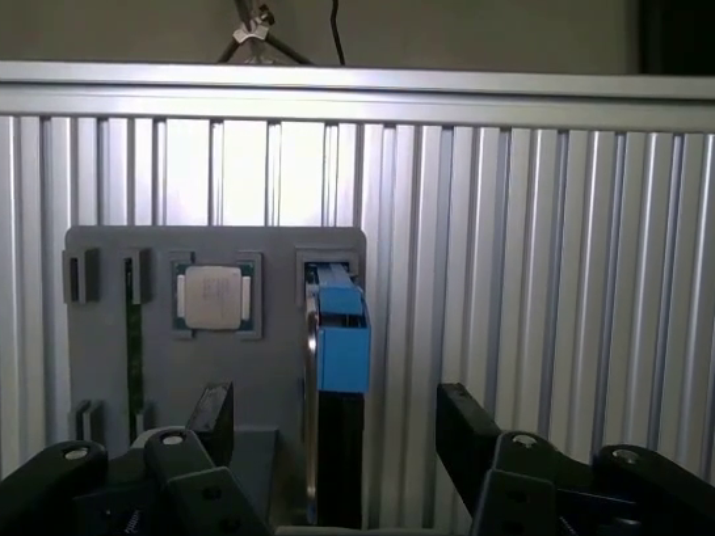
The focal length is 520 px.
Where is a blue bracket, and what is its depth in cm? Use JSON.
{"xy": [343, 312], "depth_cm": 20.3}
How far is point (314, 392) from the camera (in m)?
0.22
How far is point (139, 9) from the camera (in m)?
1.10
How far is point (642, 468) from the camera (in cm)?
9.6
